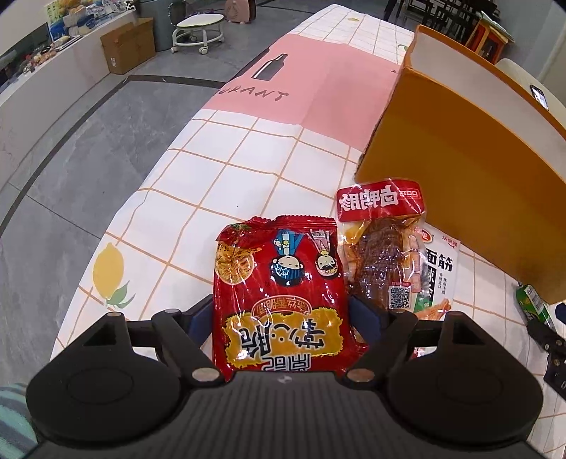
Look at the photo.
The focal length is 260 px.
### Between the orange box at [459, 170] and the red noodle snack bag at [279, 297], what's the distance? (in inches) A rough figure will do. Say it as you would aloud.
Six inches

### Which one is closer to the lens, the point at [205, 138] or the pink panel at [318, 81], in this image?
The point at [205, 138]

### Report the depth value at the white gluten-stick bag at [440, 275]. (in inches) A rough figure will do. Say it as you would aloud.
Seven inches

